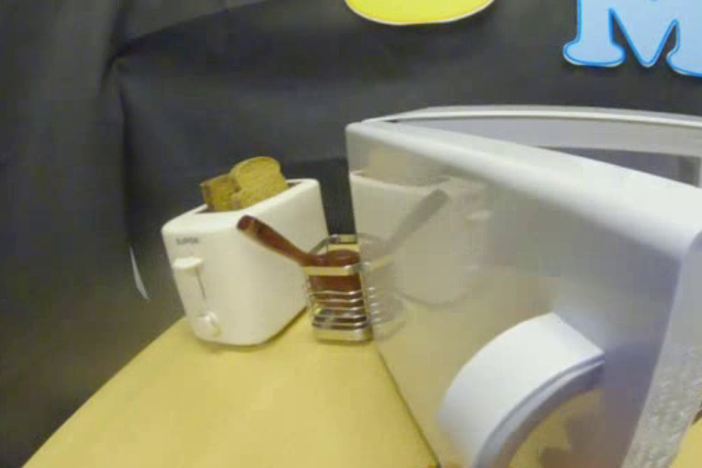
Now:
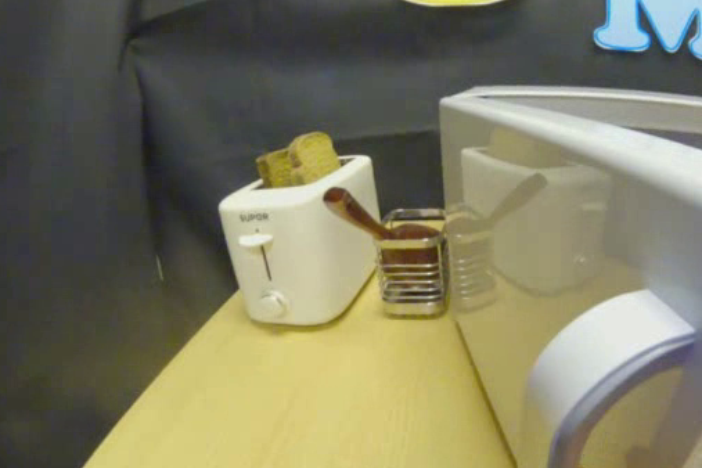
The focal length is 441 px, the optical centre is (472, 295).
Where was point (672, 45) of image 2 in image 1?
[648, 58]
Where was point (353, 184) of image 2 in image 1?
[292, 209]
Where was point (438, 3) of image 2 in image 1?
[402, 21]
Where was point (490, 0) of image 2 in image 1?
[455, 17]
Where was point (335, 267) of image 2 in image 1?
[267, 291]
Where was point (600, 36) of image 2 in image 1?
[570, 51]
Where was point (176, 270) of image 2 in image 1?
[154, 284]
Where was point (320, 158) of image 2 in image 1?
[265, 182]
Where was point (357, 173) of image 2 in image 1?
[300, 197]
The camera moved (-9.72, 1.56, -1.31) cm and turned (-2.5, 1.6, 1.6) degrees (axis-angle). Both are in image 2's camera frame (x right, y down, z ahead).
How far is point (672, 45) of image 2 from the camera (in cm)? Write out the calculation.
Match in image 1: (648, 58)
Lens distortion: too large to triangulate
Estimated depth ≈ 72.2 cm
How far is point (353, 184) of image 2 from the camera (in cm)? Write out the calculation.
Match in image 1: (292, 209)
Lens distortion: too large to triangulate
Estimated depth ≈ 51.8 cm
